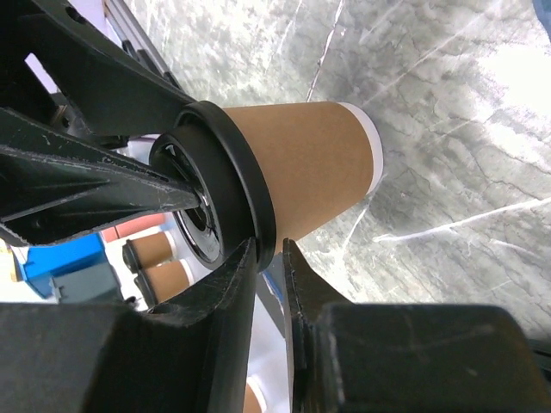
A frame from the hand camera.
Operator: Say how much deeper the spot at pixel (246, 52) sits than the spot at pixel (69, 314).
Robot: around 0.241 metres
